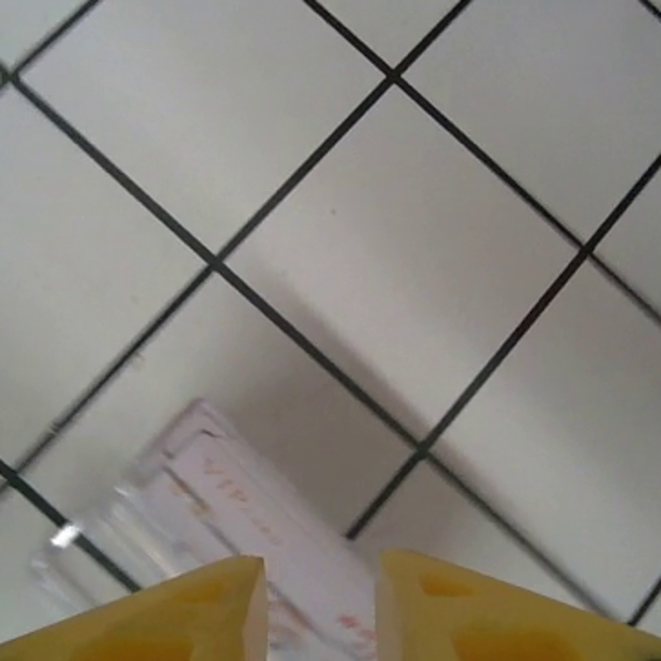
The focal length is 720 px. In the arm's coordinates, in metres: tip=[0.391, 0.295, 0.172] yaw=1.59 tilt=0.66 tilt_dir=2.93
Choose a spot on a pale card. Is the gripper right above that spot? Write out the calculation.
Pale card: pixel (254, 519)
Spot straight below the gripper: (253, 521)
Error right in the picture ≈ 0.000 m
Error up in the picture ≈ 0.001 m
Picture right, in the arm's axes = (cos(yaw), sin(yaw)) = (cos(1.59), sin(1.59)) = (-0.019, 1.000)
Picture up, in the arm's axes = (-sin(yaw), cos(yaw)) = (-1.000, -0.019)
Move = error right × picture right + error up × picture up = 0.000 × (-0.019, 1.000) + 0.001 × (-1.000, -0.019) = (-0.001, 0.000) m
Goal = tip + move = (0.391, 0.295) + (-0.001, 0.000) = (0.390, 0.295) m
Length of the move = √((-0.001)² + 0.000²) = 0.001 m
Lined up (within 0.02 m)? 0.001 < 0.02, so yes
